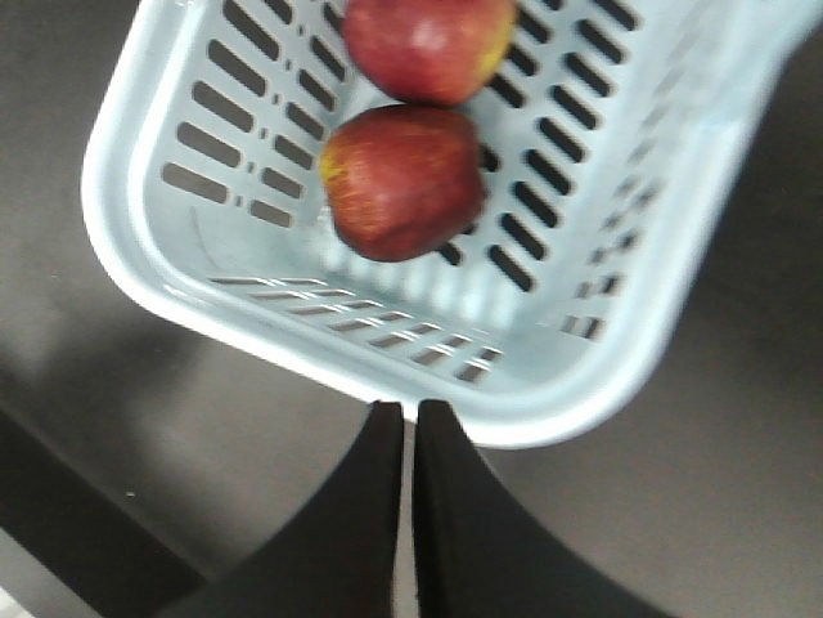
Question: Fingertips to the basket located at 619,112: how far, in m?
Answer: 0.272 metres

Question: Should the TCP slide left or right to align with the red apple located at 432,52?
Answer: right

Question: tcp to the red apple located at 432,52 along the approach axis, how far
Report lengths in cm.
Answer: 21.1 centimetres

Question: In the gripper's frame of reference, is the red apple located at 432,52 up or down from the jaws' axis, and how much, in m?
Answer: 0.067 metres up

